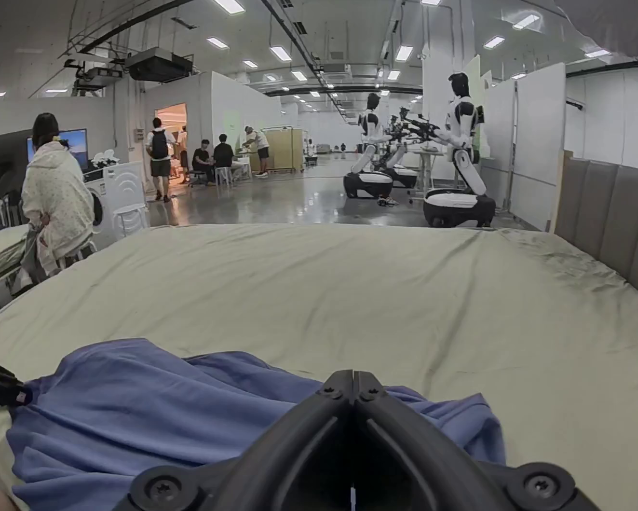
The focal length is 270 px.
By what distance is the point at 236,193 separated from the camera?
5.324m

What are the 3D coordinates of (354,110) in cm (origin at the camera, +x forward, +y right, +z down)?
(737.0, 95.5, -428.8)

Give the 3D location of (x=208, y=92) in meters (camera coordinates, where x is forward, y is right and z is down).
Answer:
(6.057, -2.987, -4.217)

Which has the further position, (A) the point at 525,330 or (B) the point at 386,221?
(B) the point at 386,221

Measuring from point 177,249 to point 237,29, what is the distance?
8470 mm

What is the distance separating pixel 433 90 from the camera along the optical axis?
16.447 feet

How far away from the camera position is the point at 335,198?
4317 mm

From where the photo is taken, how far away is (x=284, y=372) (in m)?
0.367

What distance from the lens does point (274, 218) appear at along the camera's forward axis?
11.038ft

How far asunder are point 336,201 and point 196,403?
385.9cm

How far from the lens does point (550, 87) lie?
1.668 m

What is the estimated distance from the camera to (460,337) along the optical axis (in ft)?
1.352

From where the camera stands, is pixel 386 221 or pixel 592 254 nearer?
pixel 592 254

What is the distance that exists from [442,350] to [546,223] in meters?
2.748

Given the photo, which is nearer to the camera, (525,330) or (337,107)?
(525,330)

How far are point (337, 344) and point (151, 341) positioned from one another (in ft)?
1.124

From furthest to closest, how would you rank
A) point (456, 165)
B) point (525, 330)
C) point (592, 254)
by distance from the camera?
point (456, 165)
point (592, 254)
point (525, 330)

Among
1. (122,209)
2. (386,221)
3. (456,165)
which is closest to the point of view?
(122,209)

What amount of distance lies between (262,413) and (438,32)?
713.0 centimetres

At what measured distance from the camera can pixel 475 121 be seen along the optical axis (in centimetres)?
206.5

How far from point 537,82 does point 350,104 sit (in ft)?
20.296

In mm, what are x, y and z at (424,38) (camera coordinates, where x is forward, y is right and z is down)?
(4692, 2259, -5029)

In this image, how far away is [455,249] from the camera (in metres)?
0.789
